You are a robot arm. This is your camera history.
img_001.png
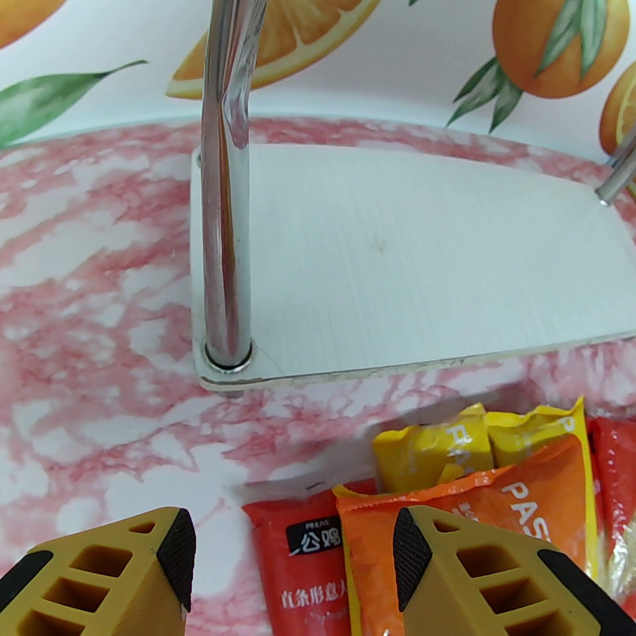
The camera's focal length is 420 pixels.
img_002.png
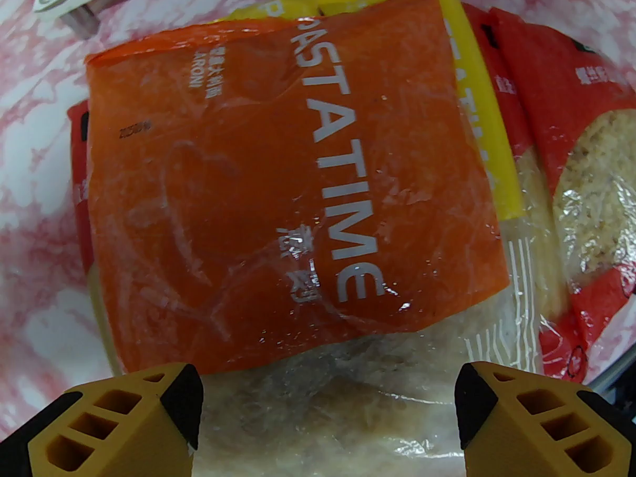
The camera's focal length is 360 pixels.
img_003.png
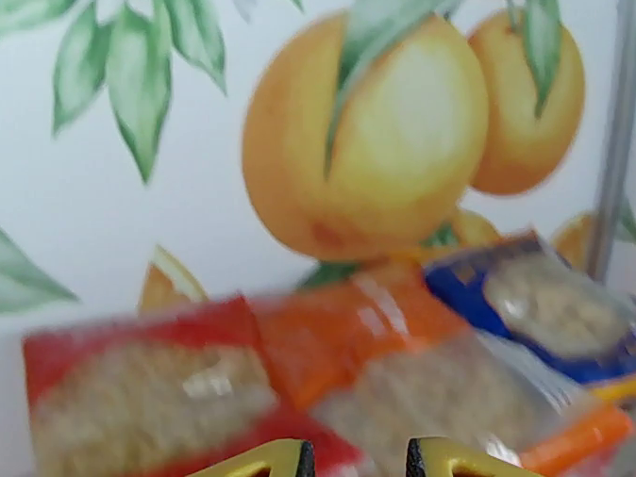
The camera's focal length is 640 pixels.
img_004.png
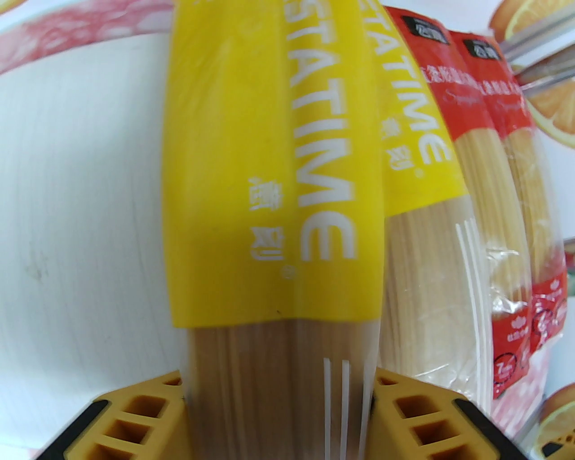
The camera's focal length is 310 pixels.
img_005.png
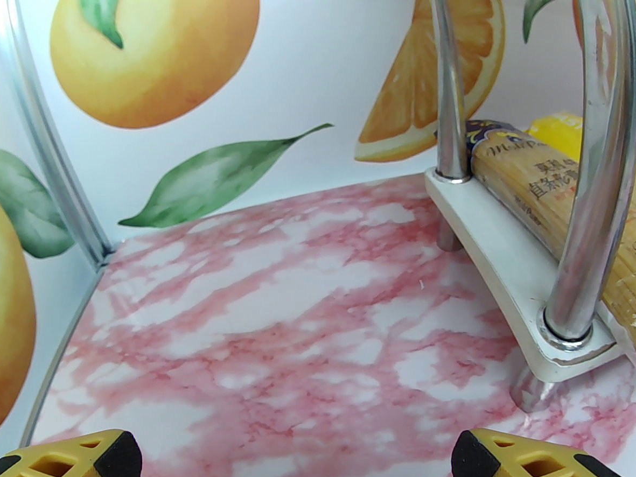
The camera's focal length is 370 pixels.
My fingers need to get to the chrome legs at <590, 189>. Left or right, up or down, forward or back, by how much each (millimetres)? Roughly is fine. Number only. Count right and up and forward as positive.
(103, 70, 23)

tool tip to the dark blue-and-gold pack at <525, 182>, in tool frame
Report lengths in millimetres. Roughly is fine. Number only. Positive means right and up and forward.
(147, 53, 114)

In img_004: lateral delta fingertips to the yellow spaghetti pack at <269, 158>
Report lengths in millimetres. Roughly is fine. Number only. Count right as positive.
3

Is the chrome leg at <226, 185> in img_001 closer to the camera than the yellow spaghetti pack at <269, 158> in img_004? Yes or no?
No

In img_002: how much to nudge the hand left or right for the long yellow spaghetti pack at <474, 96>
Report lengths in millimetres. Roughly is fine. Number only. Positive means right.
84

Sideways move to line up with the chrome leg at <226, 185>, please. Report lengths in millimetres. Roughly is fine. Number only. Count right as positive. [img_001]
-10

